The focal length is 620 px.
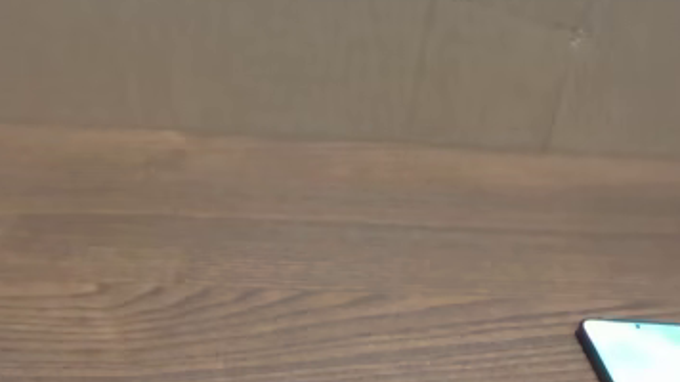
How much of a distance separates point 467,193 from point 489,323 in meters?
0.177

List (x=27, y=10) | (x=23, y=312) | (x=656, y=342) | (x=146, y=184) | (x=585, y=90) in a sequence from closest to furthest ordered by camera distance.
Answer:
1. (x=23, y=312)
2. (x=656, y=342)
3. (x=146, y=184)
4. (x=27, y=10)
5. (x=585, y=90)

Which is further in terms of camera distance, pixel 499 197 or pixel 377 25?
pixel 377 25

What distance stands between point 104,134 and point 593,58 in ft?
1.569

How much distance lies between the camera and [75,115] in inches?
23.48

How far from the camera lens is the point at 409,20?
1.936 ft

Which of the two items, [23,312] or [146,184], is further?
[146,184]

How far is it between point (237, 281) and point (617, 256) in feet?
0.957

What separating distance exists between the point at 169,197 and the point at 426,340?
0.783ft

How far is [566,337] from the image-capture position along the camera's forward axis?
390 mm

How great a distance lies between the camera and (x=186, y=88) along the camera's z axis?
59.6 cm

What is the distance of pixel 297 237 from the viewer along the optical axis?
45.9 centimetres

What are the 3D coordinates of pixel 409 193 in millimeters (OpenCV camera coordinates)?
(59, 3, 539)

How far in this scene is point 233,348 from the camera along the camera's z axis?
0.347 metres

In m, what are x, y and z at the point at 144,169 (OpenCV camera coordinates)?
(-0.169, -0.019, 0.530)

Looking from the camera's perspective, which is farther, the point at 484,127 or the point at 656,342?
the point at 484,127

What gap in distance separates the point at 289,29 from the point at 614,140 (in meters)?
0.358

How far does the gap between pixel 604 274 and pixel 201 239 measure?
29.4 cm

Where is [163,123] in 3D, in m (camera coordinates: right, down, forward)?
(-0.175, -0.067, 0.609)

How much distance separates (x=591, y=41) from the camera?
61.6cm

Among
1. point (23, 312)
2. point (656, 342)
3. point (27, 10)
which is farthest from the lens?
point (27, 10)

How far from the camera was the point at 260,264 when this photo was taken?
423 millimetres

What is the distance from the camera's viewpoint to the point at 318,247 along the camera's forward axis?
449mm
